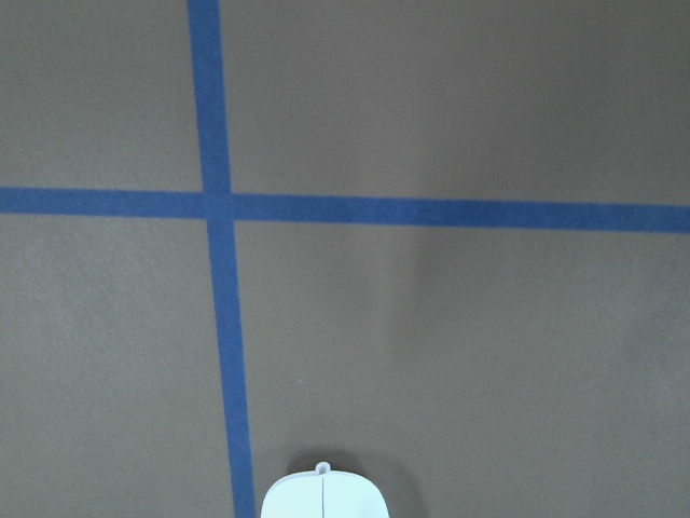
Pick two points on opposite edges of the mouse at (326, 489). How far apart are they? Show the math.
Physical size ≈ 4.5 cm
Edge pixels: (268, 489), (378, 489)
Size in the image = 378 − 268 = 110 px
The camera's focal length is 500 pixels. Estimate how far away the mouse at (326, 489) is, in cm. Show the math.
Distance = focal length × physical size ÷ size in the image = 500 × 4.5 ÷ 110 = 20.5 cm
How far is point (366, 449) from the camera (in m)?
0.22
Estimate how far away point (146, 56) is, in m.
0.16
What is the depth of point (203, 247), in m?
0.19
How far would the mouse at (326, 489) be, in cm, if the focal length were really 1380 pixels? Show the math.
Distance = focal length × physical size ÷ size in the image = 1380 × 4.5 ÷ 110 = 56.5 cm
